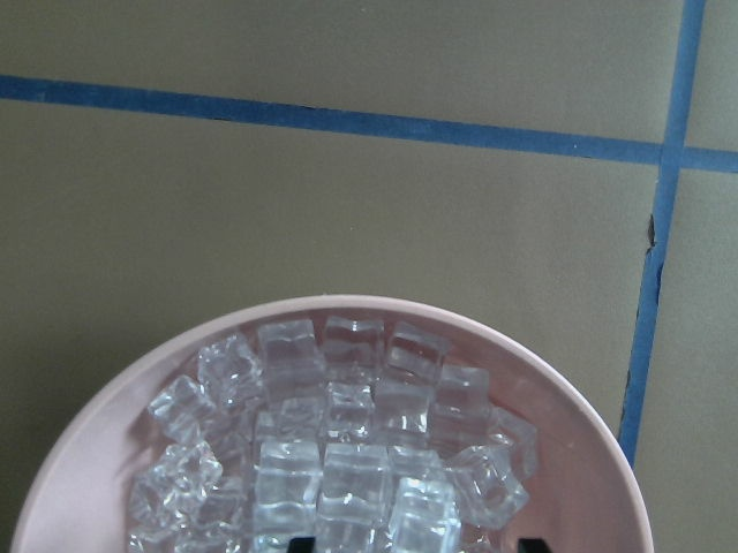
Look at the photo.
Prompt: 5 cm wide hole, the ice at pixel (352, 346) pass or not
Reply YES or NO.
Response: YES.

Prompt: What's the distance to the ice at pixel (352, 346) from the camera position? Reply in plain English.
Response: The ice at pixel (352, 346) sits 20.9 cm from the camera.

